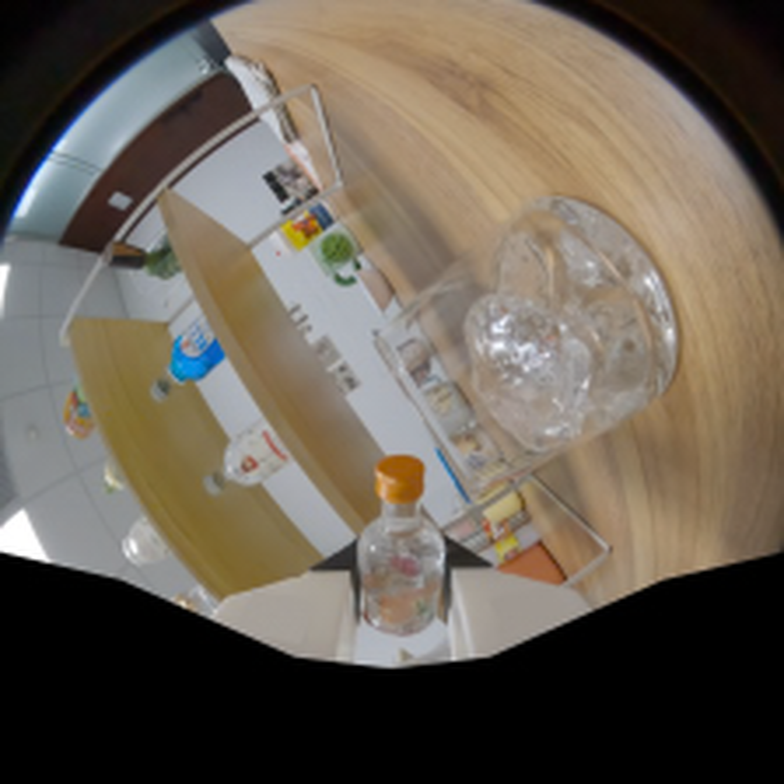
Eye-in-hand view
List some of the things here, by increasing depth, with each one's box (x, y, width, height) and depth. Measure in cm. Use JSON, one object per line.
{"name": "clear glass of ice", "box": [378, 196, 301, 301], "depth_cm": 6.5}
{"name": "blue bottle", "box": [168, 315, 56, 70], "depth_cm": 18.5}
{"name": "white labeled bottle", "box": [224, 420, 66, 66], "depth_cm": 19.1}
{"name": "green mug", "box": [312, 228, 48, 59], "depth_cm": 56.0}

